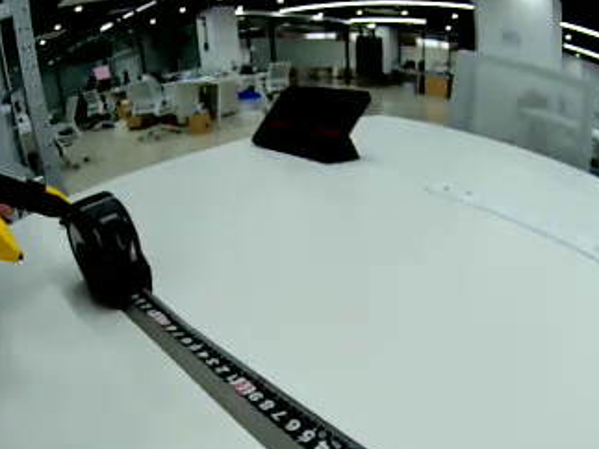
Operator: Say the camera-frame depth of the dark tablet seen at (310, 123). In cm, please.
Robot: 70.9 centimeters
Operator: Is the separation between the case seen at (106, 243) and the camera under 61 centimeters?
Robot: yes
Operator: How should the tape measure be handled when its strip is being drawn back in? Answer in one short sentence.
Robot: Hold the body firmly and let the strip slide back slowly, keeping fingers clear of its edges.
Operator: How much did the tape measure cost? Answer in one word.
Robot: Unknown
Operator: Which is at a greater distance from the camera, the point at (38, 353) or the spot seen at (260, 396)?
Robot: the point at (38, 353)
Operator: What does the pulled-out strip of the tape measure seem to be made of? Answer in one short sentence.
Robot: It seems to be made of thin, flexible metal.
